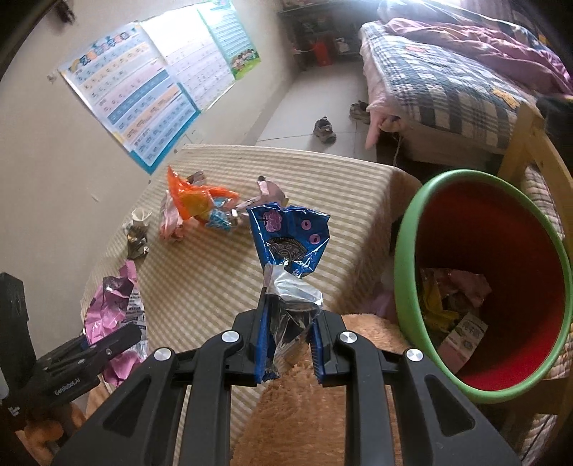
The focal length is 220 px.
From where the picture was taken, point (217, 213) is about 27 centimeters away.
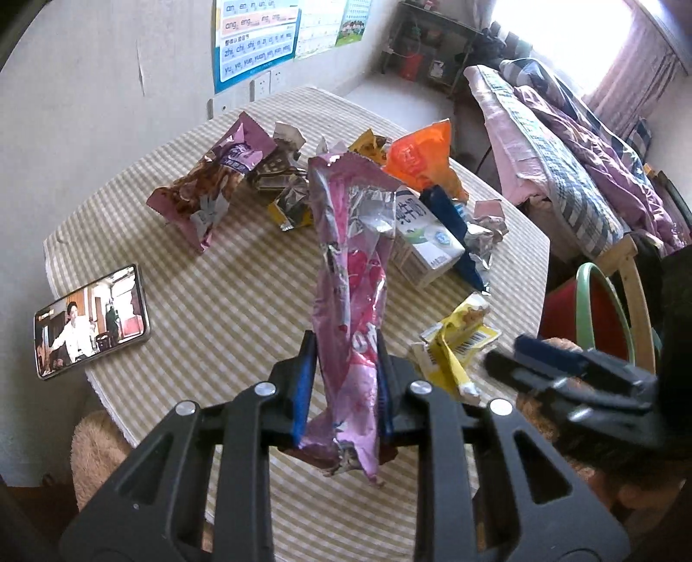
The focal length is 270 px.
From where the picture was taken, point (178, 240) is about 22 centimeters away.
